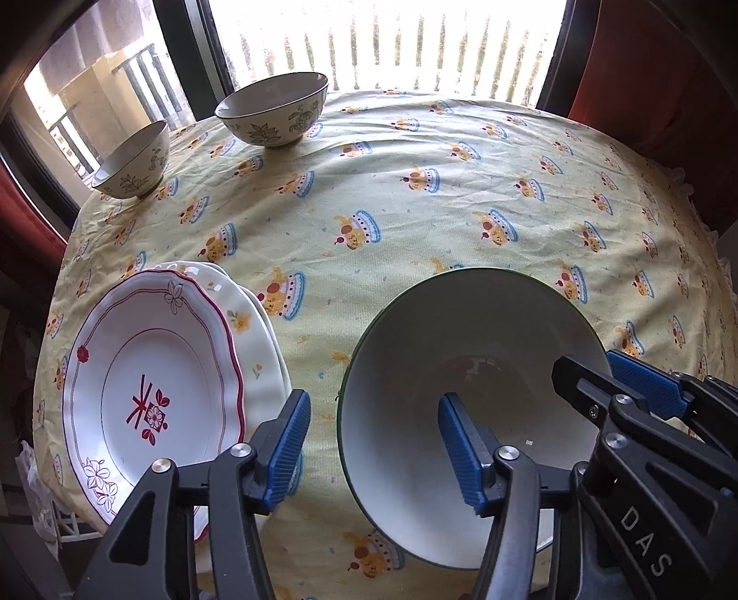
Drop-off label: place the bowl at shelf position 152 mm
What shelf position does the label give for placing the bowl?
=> The label gives a shelf position of 152 mm.
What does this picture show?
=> Black gripper fingers reach over a table with a patterned cloth, holding bowls and a stack of plates near a window.
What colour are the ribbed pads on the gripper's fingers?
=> The ribbed pads are blue.
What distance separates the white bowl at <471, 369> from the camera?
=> 14 centimeters
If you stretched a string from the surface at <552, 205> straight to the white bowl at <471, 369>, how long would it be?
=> 22 centimeters
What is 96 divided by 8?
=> Twelve
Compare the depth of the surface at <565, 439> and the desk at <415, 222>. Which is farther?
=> The desk at <415, 222>
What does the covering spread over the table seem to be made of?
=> Fabric
